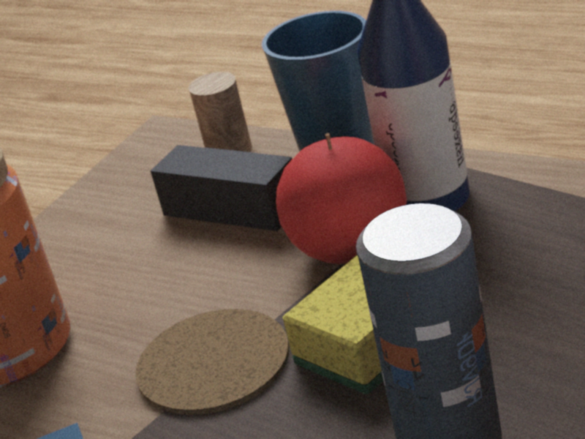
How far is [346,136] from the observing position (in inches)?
34.78

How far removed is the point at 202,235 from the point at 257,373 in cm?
17.0

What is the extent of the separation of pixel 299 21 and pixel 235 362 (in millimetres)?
267

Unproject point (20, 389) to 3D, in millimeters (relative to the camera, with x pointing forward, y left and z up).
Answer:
(781, 163, -102)

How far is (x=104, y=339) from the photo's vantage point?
2.650 feet

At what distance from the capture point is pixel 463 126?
7.497 ft

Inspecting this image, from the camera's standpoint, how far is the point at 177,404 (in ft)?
2.403

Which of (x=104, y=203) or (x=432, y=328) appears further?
(x=104, y=203)

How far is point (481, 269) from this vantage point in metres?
0.789

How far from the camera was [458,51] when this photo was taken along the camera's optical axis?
253.7 centimetres

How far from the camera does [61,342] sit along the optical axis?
0.798 m

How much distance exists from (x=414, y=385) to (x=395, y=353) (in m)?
0.019

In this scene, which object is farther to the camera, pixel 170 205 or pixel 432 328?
pixel 170 205

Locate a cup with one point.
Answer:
(322, 78)

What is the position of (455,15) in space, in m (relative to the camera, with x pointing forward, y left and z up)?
(2.677, -0.334, 0.418)

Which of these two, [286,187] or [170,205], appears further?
[170,205]

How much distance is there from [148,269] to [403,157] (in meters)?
0.185

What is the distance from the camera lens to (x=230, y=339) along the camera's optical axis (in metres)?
0.774

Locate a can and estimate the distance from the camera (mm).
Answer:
[429,323], 590 mm
